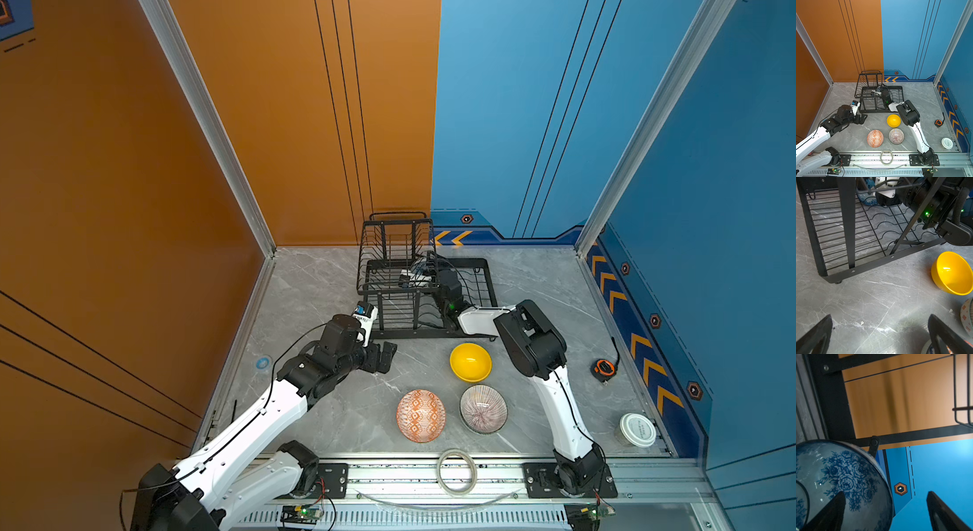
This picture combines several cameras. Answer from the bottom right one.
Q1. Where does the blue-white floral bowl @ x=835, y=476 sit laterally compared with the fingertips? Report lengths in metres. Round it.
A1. From here, 0.07 m left.

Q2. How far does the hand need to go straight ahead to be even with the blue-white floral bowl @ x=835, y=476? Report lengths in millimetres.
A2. 37 mm.

